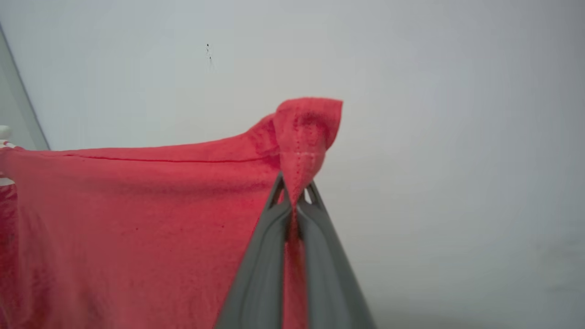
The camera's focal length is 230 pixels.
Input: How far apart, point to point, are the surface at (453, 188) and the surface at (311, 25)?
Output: 39.5 cm
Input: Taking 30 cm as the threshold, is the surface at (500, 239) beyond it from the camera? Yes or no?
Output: Yes
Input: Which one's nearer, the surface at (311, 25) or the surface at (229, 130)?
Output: The surface at (311, 25)
